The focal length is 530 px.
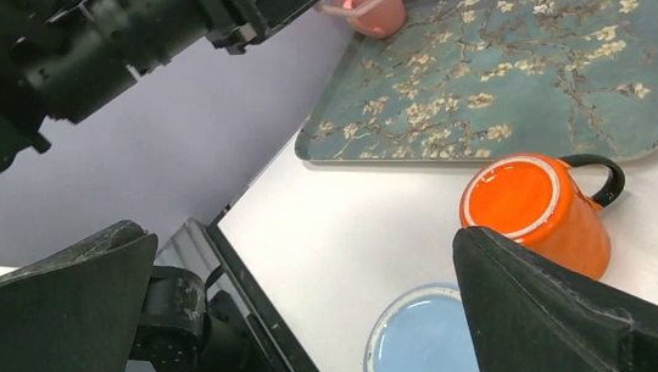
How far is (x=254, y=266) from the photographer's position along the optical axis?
65.0cm

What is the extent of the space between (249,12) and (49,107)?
13.2cm

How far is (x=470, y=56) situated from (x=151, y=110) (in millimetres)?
423

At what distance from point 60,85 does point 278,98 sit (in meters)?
0.512

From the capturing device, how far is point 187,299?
1.606 ft

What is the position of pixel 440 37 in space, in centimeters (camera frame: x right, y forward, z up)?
(14.2, 67.1, 19.0)

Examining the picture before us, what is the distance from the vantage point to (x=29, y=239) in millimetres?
698

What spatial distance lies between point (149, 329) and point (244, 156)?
0.390 metres

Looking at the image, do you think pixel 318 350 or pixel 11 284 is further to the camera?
pixel 318 350

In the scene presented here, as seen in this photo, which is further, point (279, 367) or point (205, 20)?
point (279, 367)

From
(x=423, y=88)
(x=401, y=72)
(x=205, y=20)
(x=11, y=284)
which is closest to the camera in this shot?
(x=11, y=284)

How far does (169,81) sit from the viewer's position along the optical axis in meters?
0.707

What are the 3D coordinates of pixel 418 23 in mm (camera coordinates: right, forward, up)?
(123, 721, 223)

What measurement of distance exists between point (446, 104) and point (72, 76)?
0.409 m

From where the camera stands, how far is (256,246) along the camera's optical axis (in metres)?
0.669

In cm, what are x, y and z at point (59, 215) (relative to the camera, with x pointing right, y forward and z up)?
(-36.9, 70.5, -4.0)

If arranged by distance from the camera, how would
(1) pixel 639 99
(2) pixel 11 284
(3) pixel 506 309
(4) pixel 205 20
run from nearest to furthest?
(2) pixel 11 284 → (3) pixel 506 309 → (4) pixel 205 20 → (1) pixel 639 99

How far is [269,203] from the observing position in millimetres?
707

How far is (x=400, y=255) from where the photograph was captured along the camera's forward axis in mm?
521

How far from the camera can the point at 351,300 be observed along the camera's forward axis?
20.70 inches

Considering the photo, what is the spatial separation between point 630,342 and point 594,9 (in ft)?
1.830

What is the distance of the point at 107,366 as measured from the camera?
0.386 ft

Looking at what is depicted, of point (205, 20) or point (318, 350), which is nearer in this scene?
point (205, 20)
